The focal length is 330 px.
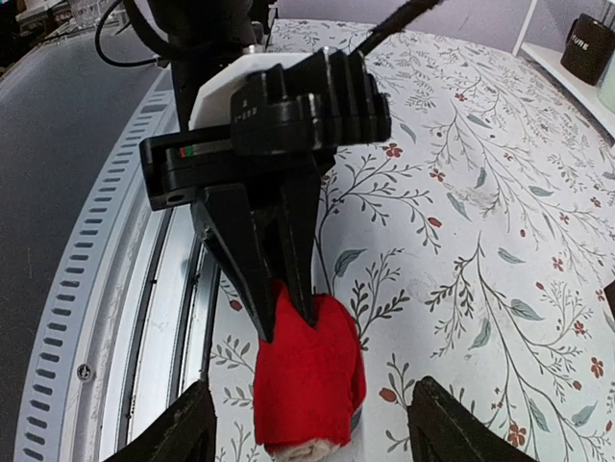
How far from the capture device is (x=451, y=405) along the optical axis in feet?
0.233

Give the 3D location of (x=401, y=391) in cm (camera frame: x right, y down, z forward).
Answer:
(5.2, 9.2, 16.5)

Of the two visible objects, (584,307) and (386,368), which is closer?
(386,368)

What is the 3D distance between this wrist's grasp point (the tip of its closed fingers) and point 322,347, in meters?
0.049

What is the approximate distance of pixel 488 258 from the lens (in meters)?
0.220

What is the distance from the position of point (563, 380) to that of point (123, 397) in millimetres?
284

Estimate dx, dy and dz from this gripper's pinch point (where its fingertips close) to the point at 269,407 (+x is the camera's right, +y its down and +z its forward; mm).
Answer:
(-18, 24, 32)

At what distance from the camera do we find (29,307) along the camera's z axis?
173mm

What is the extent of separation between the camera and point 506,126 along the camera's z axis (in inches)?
12.93

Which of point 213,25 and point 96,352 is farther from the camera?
point 96,352

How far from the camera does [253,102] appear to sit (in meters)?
0.080

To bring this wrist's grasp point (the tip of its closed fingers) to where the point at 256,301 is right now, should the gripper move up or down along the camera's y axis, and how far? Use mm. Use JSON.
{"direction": "up", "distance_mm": 19}

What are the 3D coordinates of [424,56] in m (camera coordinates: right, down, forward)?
(0.171, -0.256, 0.421)

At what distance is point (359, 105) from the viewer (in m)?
0.075

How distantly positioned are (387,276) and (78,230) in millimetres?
235

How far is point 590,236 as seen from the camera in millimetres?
238

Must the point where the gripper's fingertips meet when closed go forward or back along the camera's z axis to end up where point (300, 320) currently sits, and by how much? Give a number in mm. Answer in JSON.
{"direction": "forward", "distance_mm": 58}

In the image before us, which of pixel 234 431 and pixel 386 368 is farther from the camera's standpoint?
pixel 386 368

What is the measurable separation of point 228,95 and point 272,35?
1.349ft

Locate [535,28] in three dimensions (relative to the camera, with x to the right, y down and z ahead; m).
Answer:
(0.448, -0.396, 0.455)

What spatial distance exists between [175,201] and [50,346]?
144 mm

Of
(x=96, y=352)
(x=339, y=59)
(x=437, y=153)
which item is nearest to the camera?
(x=339, y=59)

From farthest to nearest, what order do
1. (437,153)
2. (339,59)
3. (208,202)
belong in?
(437,153), (208,202), (339,59)

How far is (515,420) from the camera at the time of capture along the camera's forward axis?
15.1 centimetres

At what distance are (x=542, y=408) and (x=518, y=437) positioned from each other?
28 millimetres

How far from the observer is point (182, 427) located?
0.068 metres

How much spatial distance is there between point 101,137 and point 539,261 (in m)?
0.421
